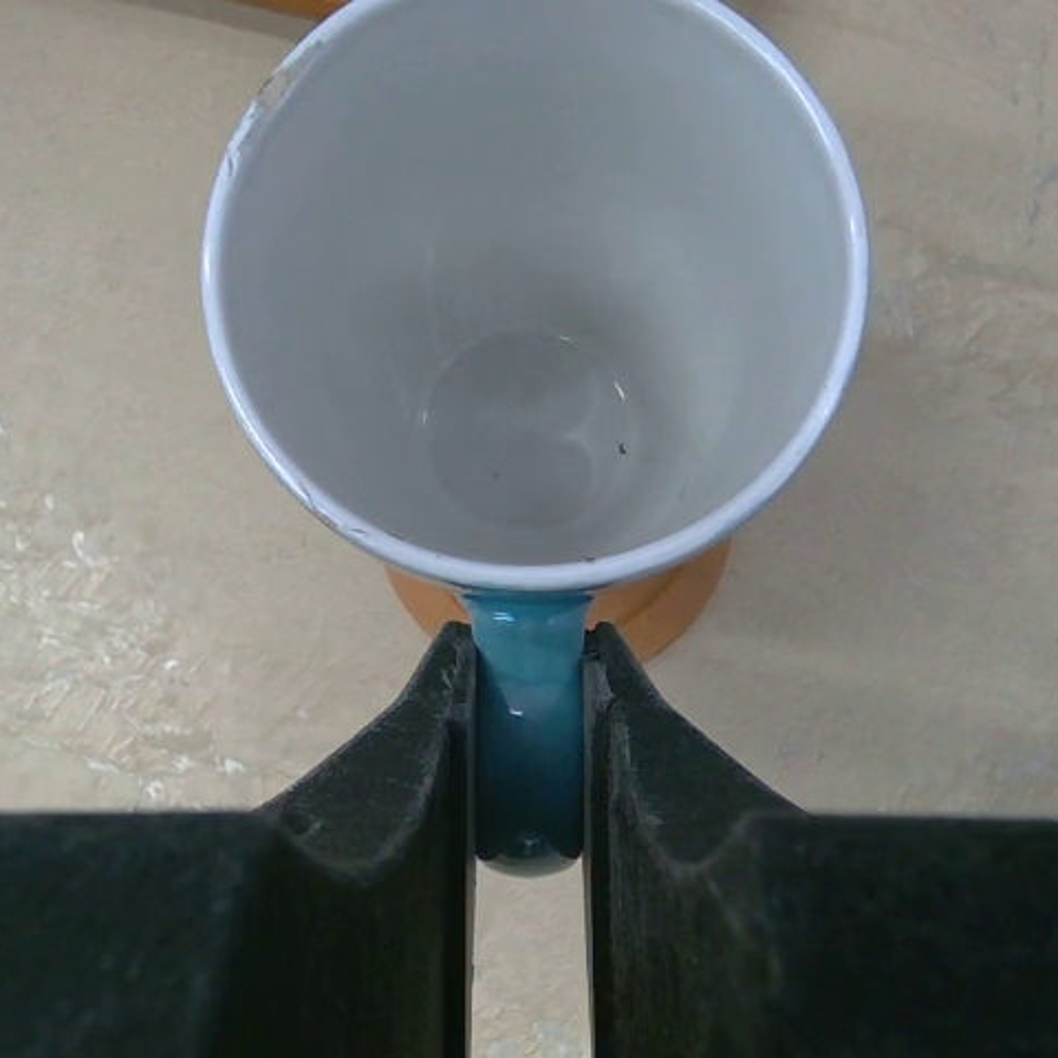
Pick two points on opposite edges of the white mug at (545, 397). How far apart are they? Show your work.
Physical size: about 7.4 cm
Edge pixels: (212, 205), (748, 515)
Size in the image = sqrt((748 - 212)^2 + (515 - 205)^2) = 619 px
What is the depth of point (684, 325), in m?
0.15
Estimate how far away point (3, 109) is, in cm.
25.9
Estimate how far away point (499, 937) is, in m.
0.23
